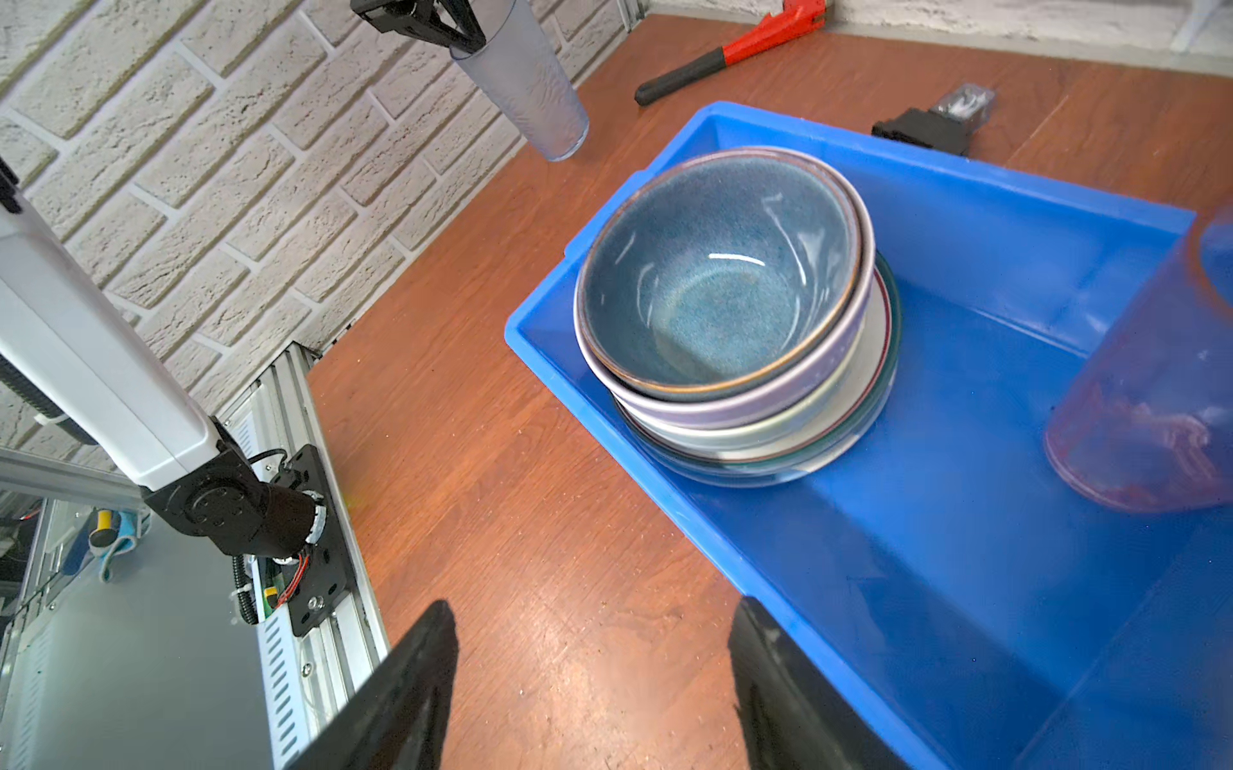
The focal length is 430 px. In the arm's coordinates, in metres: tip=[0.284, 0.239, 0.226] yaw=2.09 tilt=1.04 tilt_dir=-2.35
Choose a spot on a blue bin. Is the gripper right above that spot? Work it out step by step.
Blue bin: at (1012, 621)
Going straight down, the gripper lands at: (732, 627)
Error right in the image ≈ 0.138 m
Error up in the image ≈ 0.001 m
Image right, in the arm's axes = (cos(yaw), sin(yaw)) = (cos(2.09), sin(2.09)) = (-0.496, 0.868)
Image up, in the arm's axes = (-sin(yaw), cos(yaw)) = (-0.868, -0.496)
Move = error right × image right + error up × image up = 0.138 × (-0.496, 0.868) + 0.001 × (-0.868, -0.496) = (-0.069, 0.119) m
Goal = tip + move = (0.284, 0.239) + (-0.069, 0.119) = (0.215, 0.358) m
Length of the move = √((-0.069)² + 0.119²) = 0.138 m
Lined up (within 0.02 m)? 0.138 ≥ 0.02, so no
